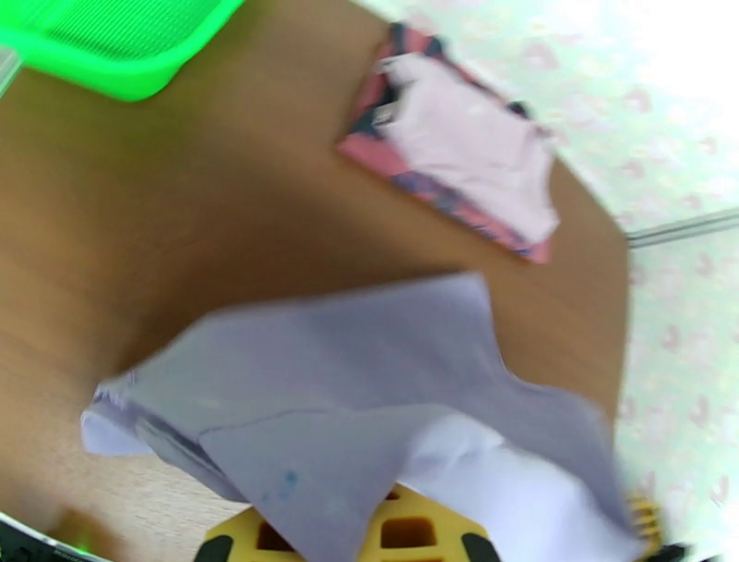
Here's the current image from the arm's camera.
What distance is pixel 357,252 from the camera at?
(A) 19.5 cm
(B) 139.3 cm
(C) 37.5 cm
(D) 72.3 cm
C

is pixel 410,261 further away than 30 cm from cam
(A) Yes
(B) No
A

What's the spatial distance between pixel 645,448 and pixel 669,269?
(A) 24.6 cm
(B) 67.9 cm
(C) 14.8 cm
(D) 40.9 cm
D

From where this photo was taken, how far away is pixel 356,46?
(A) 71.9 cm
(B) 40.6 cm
B

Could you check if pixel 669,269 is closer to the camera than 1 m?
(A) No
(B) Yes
B

